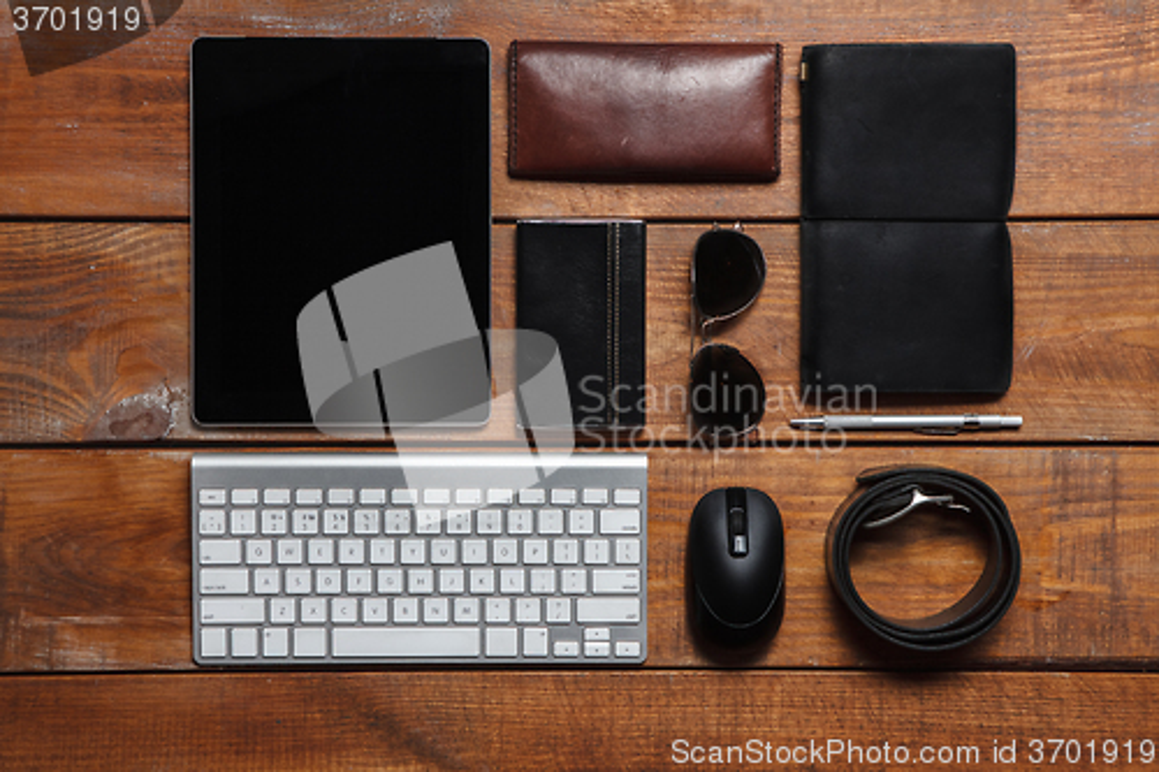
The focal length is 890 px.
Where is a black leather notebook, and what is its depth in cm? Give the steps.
Location: (907, 216)
Opposite edges: (907, 392), (912, 45)
Apparent span = sqrt((912 - 907)^2 + (392 - 45)^2) = 347 px
Physical span ≈ 21.5 cm
Distance = focal length * physical span / apparent span = 890 * 21.5 / 347 = 55.1 cm
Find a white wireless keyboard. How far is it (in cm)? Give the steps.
Location: (420, 559)
Opposite edges: (193, 559), (643, 559)
Apparent span = 643 - 193 = 450 px
Physical span ≈ 28.3 cm
Distance = focal length * physical span / apparent span = 890 * 28.3 / 450 = 56.0 cm
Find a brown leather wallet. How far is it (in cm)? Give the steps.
Location: (645, 112)
Opposite edges: (511, 110), (780, 112)
Apparent span = sqrt((780 - 511)^2 + (112 - 110)^2) = 269 px
Physical span ≈ 16.6 cm
Distance = focal length * physical span / apparent span = 890 * 16.6 / 269 = 54.9 cm
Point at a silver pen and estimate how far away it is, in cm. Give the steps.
Location: (909, 423)
Opposite edges: (789, 423), (1021, 423)
Apparent span = 1021 - 789 = 232 px
Physical span ≈ 14.6 cm
Distance = focal length * physical span / apparent span = 890 * 14.6 / 232 = 56.0 cm
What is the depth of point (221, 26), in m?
0.564
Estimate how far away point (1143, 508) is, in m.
0.570
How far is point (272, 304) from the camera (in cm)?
55.1
